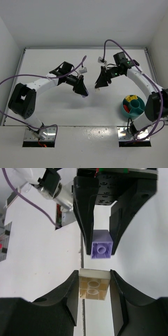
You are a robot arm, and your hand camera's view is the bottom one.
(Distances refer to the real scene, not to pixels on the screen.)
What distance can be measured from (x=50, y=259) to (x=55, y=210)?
22.1 centimetres

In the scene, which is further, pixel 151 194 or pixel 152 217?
pixel 152 217

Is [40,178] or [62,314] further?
[40,178]

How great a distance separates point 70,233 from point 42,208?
26.9 centimetres

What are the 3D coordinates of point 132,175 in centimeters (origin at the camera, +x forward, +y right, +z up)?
(12.5, 4.5, 7.2)

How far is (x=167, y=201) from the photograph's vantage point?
12.99 inches

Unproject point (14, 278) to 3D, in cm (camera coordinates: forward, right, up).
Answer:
(67.4, -32.4, -12.6)

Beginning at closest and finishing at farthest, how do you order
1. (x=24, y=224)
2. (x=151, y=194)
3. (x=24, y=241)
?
(x=151, y=194) < (x=24, y=241) < (x=24, y=224)

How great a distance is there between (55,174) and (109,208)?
0.201 metres

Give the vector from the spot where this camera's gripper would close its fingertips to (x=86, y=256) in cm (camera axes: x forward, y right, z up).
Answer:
(29.7, -0.3, 0.9)

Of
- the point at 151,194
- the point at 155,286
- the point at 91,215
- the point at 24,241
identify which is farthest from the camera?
the point at 24,241

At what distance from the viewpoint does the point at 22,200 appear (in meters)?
0.849

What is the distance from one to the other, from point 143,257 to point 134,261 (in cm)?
2.6

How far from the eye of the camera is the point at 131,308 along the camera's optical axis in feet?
0.186

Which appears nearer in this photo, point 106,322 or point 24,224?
point 106,322

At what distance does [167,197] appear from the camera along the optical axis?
1.096ft

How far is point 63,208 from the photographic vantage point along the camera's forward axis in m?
0.562

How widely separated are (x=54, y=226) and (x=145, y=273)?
41.0 centimetres

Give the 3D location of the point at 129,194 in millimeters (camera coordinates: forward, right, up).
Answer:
(147, 50, 63)

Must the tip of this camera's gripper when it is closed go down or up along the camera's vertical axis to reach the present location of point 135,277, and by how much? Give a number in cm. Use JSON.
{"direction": "down", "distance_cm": 3.9}

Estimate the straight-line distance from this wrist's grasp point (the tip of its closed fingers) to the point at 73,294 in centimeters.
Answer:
5.2

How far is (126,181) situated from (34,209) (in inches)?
26.80

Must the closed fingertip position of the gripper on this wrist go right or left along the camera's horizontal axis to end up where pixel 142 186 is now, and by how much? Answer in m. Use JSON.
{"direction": "right", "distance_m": 0.044}

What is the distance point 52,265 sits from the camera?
531 mm

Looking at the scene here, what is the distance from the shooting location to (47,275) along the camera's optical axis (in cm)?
53.3

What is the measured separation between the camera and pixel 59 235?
1.811 ft

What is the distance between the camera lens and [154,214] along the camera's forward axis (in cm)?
34.3
